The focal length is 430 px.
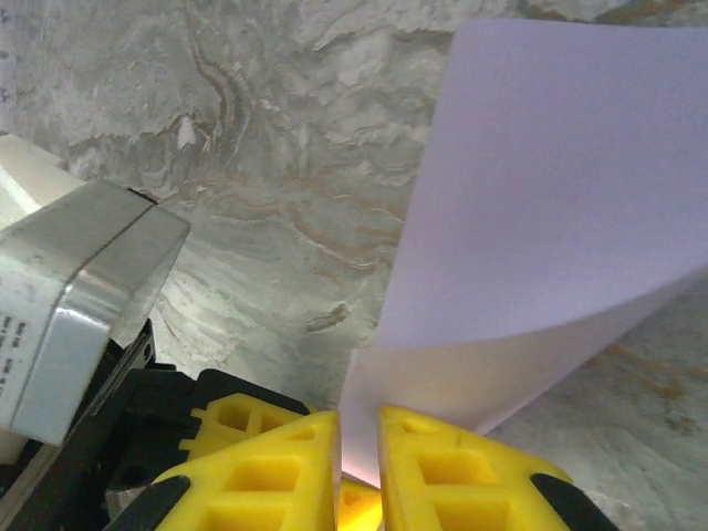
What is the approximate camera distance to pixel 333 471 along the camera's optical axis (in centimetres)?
7.6

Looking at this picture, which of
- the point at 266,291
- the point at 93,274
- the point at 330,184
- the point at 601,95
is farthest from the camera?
the point at 266,291

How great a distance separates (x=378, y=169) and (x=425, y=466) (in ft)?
0.319

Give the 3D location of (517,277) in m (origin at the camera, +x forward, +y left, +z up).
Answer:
(0.108, -0.041, -0.003)

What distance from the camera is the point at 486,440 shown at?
0.242 ft

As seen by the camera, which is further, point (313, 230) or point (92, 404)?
point (313, 230)

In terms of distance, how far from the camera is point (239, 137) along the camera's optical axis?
0.660 ft

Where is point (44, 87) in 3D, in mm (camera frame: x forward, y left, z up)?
(486, 353, 203)

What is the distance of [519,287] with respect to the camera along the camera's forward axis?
108mm

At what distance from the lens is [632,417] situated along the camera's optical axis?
0.305ft

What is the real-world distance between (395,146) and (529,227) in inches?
2.05

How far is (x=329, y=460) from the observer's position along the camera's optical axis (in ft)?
0.233

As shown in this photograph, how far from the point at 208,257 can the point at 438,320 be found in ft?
0.461

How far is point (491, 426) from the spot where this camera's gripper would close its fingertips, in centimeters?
4.1

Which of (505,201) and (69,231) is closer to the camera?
(69,231)

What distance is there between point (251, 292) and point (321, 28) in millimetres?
112

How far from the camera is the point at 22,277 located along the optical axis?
2.69 inches

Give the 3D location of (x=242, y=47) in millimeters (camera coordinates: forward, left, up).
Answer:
(199, 52, 102)

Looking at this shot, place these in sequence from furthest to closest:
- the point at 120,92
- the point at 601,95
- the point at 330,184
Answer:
1. the point at 120,92
2. the point at 330,184
3. the point at 601,95

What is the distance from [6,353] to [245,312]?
0.414ft

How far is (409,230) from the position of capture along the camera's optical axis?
13.2 centimetres

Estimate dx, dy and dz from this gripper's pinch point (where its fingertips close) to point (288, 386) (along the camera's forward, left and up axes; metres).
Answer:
(0.083, 0.029, -0.014)

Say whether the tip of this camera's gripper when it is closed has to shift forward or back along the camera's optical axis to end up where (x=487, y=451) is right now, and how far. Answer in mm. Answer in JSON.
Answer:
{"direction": "back", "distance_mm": 23}

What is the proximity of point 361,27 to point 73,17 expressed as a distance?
397mm

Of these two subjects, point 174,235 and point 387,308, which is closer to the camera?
point 174,235

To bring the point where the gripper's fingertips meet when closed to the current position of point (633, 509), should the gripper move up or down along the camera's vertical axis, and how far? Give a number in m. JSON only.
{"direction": "down", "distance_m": 0.017}

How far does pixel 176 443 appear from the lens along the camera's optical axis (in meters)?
0.118
